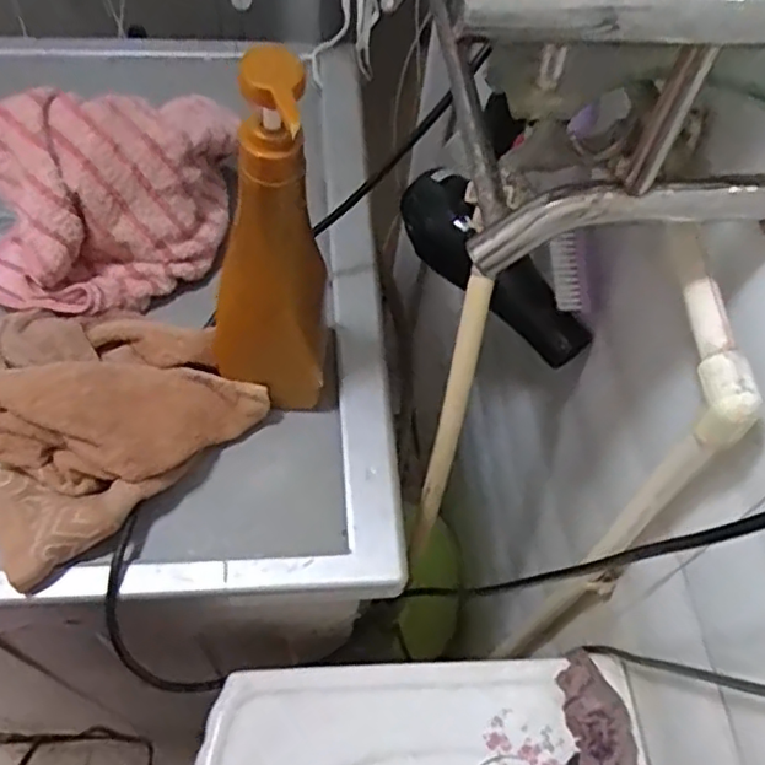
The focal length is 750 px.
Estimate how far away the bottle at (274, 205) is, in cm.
49.2
